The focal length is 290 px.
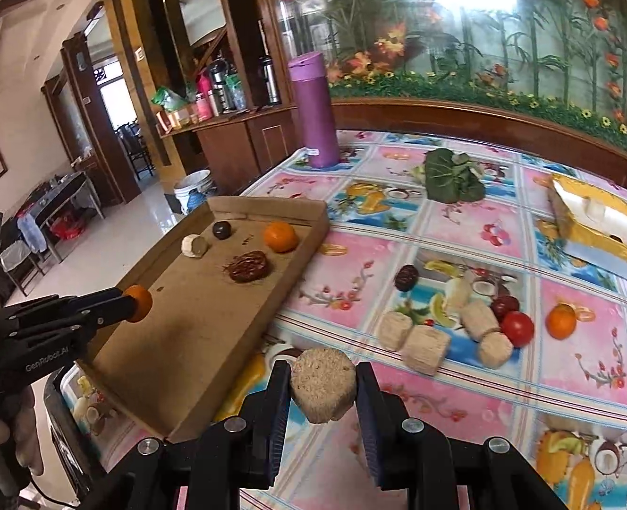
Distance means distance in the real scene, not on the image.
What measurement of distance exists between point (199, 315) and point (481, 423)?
0.28m

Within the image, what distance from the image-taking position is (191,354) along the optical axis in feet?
0.80

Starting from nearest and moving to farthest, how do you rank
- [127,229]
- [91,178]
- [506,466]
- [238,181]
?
[506,466] < [238,181] < [127,229] < [91,178]

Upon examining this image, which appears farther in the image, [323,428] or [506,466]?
[323,428]

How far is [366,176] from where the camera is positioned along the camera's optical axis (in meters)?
0.47

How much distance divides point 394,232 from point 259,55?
62.77 inches

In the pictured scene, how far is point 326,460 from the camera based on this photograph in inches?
6.23

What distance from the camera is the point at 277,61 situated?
1.26 metres

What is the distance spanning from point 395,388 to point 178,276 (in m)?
0.29

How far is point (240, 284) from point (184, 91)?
212.8 centimetres

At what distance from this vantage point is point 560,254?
0.856ft

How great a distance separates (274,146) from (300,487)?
158.6cm

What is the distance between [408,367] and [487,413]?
7.3cm

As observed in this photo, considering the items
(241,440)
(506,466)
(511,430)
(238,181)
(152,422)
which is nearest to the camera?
(506,466)

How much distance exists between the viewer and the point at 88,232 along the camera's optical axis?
2.77 m

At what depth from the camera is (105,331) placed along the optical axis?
0.28 meters

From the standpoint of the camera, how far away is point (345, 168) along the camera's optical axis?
0.52 metres

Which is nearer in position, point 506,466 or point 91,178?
point 506,466

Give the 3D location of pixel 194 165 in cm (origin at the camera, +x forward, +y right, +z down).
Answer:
(205.9, -91.7, -71.7)

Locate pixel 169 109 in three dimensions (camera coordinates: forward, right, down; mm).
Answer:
(1626, -970, -1019)

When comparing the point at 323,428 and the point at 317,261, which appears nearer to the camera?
the point at 323,428

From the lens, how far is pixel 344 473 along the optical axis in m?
0.15

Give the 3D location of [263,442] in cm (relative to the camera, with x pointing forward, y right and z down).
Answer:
(6.5, -1.4, 5.0)
